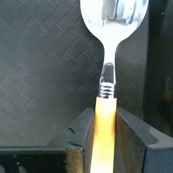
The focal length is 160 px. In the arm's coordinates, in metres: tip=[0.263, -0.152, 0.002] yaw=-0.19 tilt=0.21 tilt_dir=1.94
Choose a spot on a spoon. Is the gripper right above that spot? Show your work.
Spoon: at (108, 57)
Going straight down, the gripper lands at: (106, 113)
Offset right in the picture ≈ 0.001 m
Offset up in the picture ≈ 0.039 m
Picture right, in the arm's axes = (cos(yaw), sin(yaw)) = (cos(-0.19), sin(-0.19)) = (0.982, -0.189)
Picture up, in the arm's axes = (-sin(yaw), cos(yaw)) = (0.189, 0.982)
Move = offset right · picture right + offset up · picture up = 0.001 · (0.982, -0.189) + 0.039 · (0.189, 0.982) = (0.008, 0.038) m
Goal = tip + move = (0.263, -0.152) + (0.008, 0.038) = (0.271, -0.114) m
Distance to move = √(0.008² + 0.038²) = 0.039 m
Lined up (within 0.02 m)? 0.039 ≥ 0.02, so no
